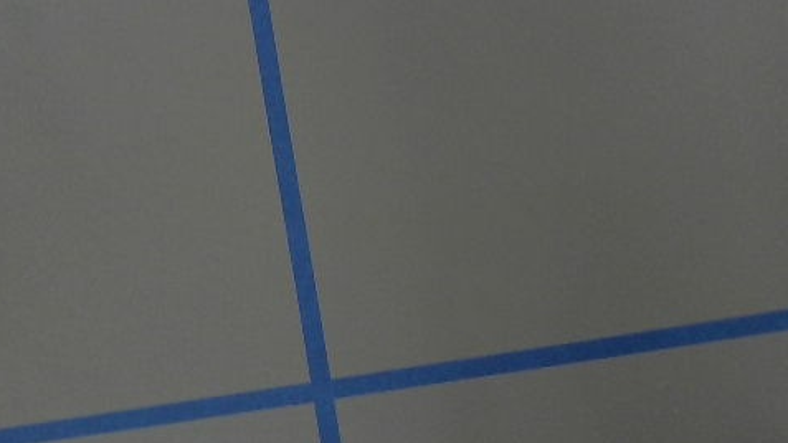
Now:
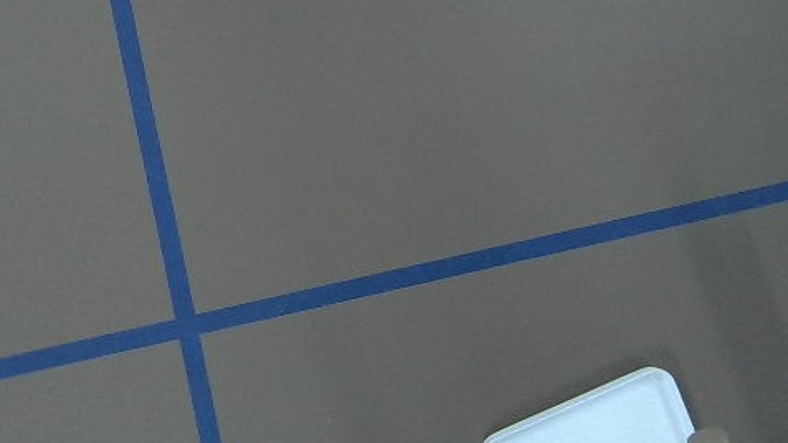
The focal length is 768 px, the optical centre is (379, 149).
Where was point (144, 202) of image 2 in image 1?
[284, 262]
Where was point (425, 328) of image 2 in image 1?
[568, 410]
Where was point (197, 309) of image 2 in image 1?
[332, 374]
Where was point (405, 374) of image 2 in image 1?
out of view
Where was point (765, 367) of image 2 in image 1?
out of view
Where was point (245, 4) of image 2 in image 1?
[394, 59]
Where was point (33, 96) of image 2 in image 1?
[178, 148]
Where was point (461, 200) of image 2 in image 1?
[614, 279]
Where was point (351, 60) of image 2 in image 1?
[502, 123]
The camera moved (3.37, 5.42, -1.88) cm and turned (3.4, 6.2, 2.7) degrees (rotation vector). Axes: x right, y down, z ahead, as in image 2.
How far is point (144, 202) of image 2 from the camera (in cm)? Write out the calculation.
Match in image 1: (284, 262)
Lens distortion: small
With the camera's turn undone = (284, 262) rotated by (-3.4, -6.2, -2.7) degrees = (203, 318)
Parallax in y = 318 - 202 = 116 px
Pixels from centre = 318 - 149 = 169 px
Depth = (focal length · move down - pixels from centre · move ahead) / parallax = (768 · 5.42 - 169 · (-1.88)) / 116 = (4162.56 - (-317.72)) / 116 = 4480.28 / 116 = 38.6 cm
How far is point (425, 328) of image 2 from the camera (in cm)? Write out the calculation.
Match in image 1: (568, 410)
Lens distortion: small
With the camera's turn undone = (568, 410) rotated by (-3.4, -6.2, -2.7) degrees = (498, 448)
Parallax in y = 448 - 328 = 120 px
Pixels from centre = 448 - 149 = 299 px
Depth = (focal length · move down - pixels from centre · move ahead) / parallax = (768 · 5.42 - 299 · (-1.88)) / 120 = (4162.56 - (-562.12)) / 120 = 4724.68 / 120 = 39.4 cm
